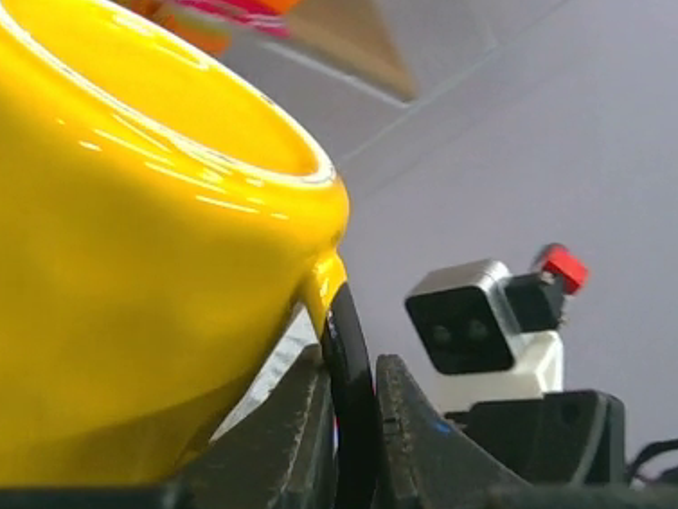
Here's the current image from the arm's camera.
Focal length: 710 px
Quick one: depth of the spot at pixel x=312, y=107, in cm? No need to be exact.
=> approximately 79 centimetres
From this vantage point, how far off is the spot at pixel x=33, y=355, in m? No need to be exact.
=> approximately 0.11 metres
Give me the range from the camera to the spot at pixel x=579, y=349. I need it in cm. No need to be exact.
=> approximately 68 centimetres
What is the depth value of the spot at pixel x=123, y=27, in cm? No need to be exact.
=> approximately 14 centimetres
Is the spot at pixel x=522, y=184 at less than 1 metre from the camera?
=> yes
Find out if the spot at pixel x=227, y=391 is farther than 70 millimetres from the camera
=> yes
